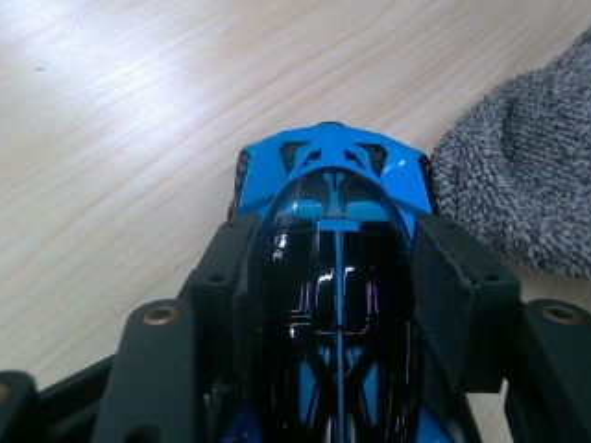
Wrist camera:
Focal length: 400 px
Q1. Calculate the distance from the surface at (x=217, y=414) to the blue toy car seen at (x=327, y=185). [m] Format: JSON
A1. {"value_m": 0.065}

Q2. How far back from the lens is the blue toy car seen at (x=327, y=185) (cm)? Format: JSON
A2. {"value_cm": 11.5}

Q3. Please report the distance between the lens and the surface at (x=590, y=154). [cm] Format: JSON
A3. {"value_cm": 12.0}

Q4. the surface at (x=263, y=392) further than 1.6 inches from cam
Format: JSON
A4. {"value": true}

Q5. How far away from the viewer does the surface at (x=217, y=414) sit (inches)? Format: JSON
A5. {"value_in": 3.0}

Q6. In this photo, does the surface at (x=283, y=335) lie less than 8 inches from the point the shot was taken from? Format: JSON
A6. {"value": true}

